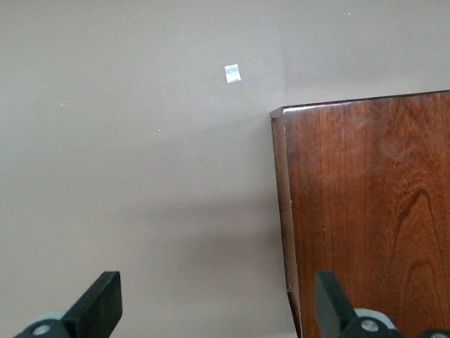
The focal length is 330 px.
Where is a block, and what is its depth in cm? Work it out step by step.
Location: (390, 180)
Endpoints: (385, 97), (393, 320)
Span in pixels = sqrt((393 - 385)**2 + (320 - 97)**2) = 223 px
Actual span ~ 27.3 cm
Distance = focal length * actual span / span in pixels = 330 * 27.3 / 223 = 40.4 cm
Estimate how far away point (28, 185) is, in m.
0.611
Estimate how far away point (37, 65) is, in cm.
59.0
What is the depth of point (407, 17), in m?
0.573
